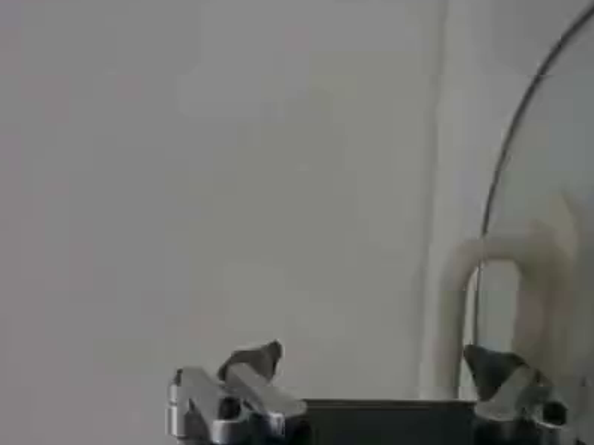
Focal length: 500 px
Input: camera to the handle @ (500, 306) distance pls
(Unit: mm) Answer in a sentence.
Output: The distance between the lens and the handle @ (500, 306) is 287 mm.
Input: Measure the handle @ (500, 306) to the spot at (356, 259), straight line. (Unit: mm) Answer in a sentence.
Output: The handle @ (500, 306) and the spot at (356, 259) sit about 231 mm from each other.
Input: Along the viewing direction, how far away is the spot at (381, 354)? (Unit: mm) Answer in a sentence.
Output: The scene depth at the spot at (381, 354) is 527 mm.
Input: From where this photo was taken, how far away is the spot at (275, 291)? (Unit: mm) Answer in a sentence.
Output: The camera is separated from the spot at (275, 291) by 519 mm.
